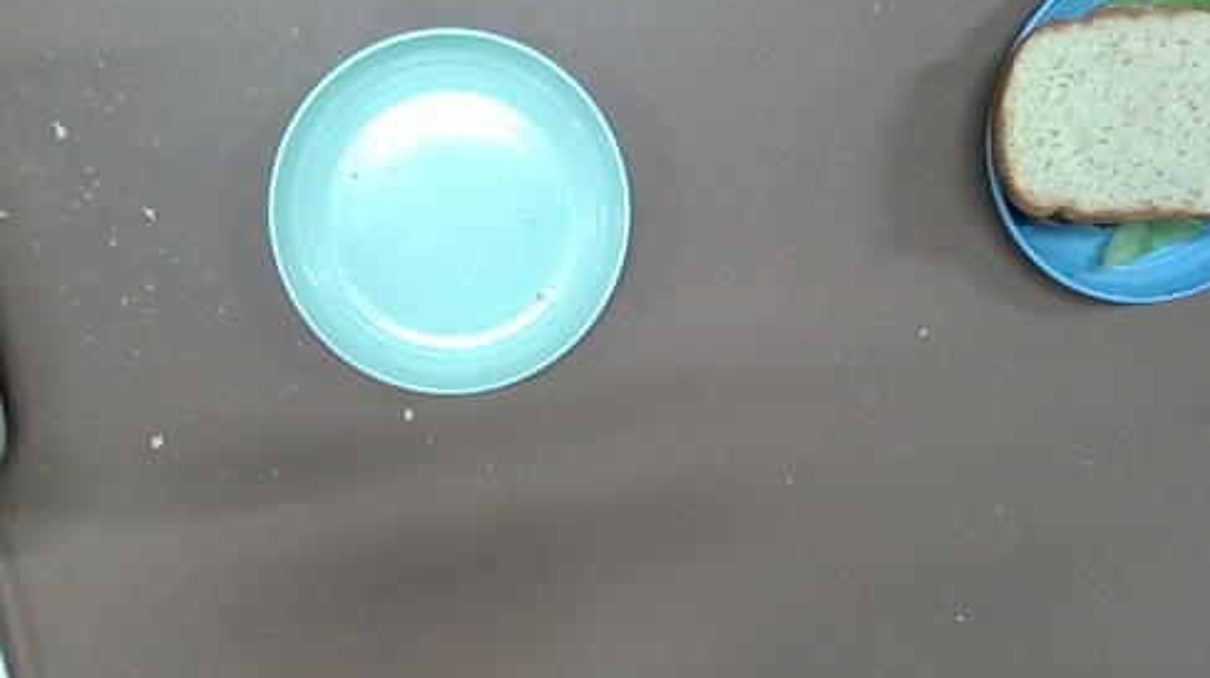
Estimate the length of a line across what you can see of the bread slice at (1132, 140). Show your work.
Real span: about 10.9 cm
Edges: (1130, 8), (1134, 219)
Apparent span = sqrt((1134 - 1130)^2 + (219 - 8)^2) = 211 px
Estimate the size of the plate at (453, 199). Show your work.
Real span: about 19.9 cm
Edges: (449, 31), (449, 393)
Apparent span = 393 - 31 = 362 px
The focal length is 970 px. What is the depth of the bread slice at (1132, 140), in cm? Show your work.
Distance from the camera = focal length * real span / apparent span = 970 * 10.9 / 211 = 50.1 cm
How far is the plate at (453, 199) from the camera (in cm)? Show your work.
Distance from the camera = focal length * real span / apparent span = 970 * 19.9 / 362 = 53.3 cm
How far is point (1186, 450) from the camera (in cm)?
59.9
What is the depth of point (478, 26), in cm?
53.0
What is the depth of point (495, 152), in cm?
53.8
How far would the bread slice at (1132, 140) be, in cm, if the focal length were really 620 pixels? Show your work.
Distance from the camera = focal length * real span / apparent span = 620 * 10.9 / 211 = 32.0 cm
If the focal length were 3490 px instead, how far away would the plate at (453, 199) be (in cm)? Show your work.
Distance from the camera = focal length * real span / apparent span = 3490 * 19.9 / 362 = 191.9 cm
